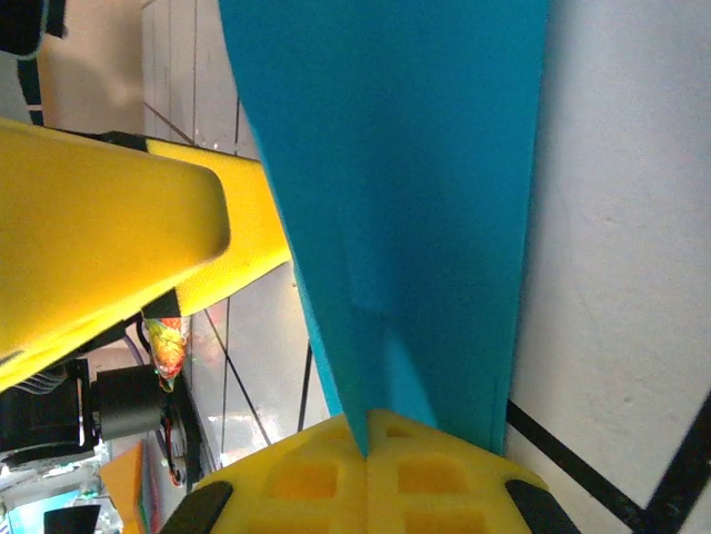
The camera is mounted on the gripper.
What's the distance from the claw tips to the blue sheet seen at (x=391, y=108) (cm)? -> The gap is 6.5 cm.
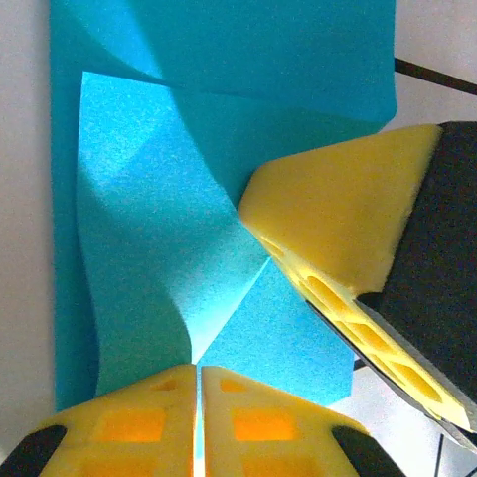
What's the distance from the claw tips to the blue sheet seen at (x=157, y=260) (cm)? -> The gap is 3.2 cm.
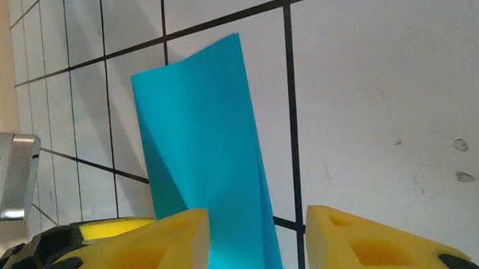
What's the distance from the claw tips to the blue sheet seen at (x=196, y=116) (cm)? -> The gap is 10.5 cm.
